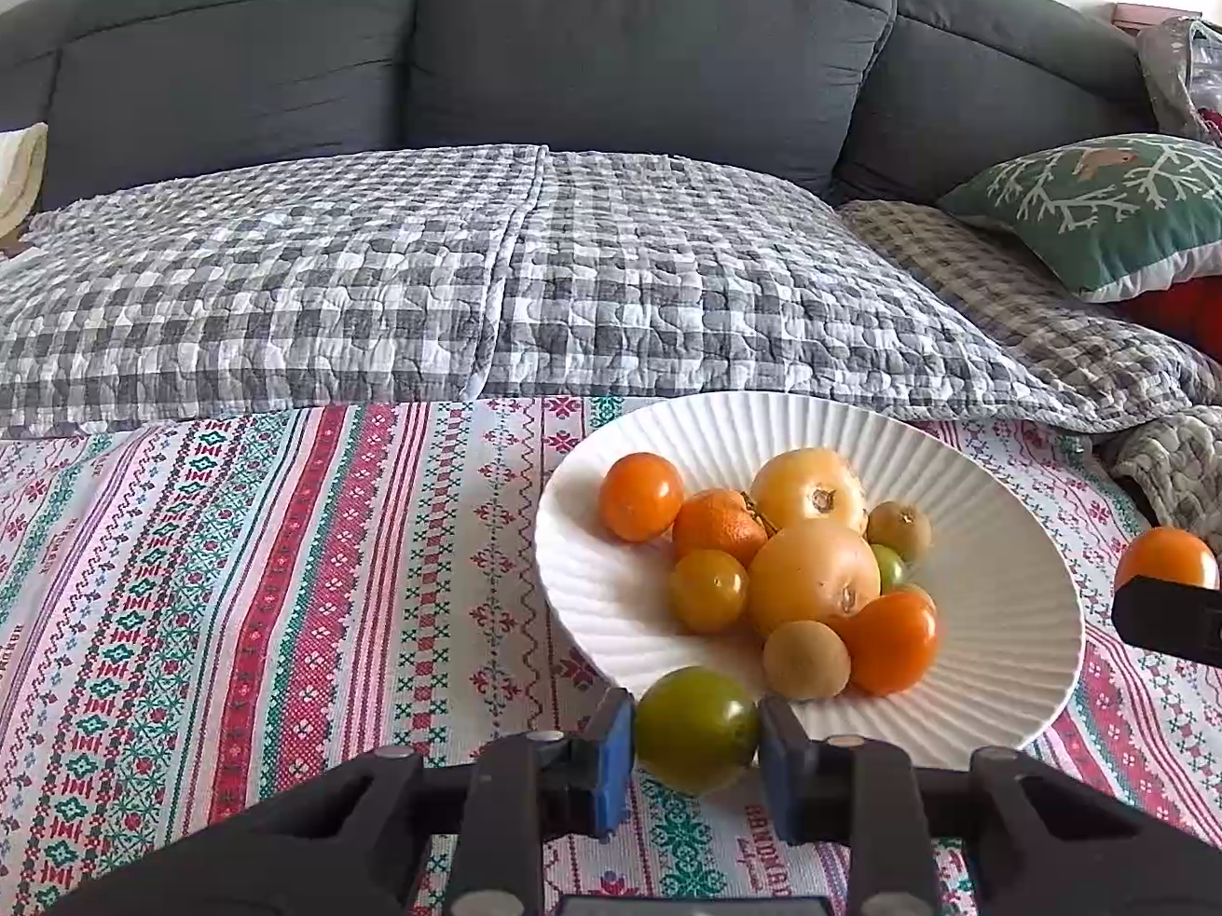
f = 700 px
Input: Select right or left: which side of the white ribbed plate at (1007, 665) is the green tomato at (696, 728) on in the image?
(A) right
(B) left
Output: B
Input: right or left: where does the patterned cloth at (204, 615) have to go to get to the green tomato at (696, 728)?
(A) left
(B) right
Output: B
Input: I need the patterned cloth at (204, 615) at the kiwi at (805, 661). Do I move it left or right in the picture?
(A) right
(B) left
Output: A
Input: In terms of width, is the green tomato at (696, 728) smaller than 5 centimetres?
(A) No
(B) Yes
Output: B
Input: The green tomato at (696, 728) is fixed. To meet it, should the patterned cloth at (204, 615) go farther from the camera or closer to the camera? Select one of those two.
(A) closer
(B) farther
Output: A
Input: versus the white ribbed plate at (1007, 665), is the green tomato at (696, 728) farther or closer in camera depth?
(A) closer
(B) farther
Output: A
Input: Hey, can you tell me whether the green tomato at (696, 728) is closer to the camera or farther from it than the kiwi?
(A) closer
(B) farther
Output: A
